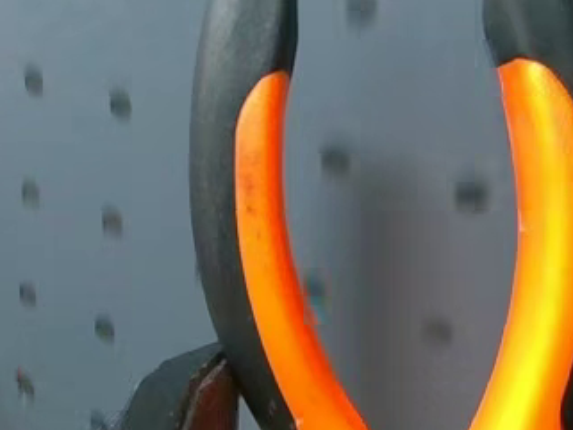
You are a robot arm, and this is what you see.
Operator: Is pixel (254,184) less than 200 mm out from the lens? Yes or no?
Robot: yes
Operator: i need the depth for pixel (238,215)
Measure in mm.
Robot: The estimated depth of pixel (238,215) from the camera is 86 mm.
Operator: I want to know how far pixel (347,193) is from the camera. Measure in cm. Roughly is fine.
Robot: The estimated depth of pixel (347,193) from the camera is 12 cm.
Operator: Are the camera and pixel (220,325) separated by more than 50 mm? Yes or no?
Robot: yes
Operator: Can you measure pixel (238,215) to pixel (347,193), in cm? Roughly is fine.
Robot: The real-world distance between pixel (238,215) and pixel (347,193) is approximately 3 cm.
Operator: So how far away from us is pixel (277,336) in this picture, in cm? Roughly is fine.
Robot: Pixel (277,336) sits 9 cm from the camera.
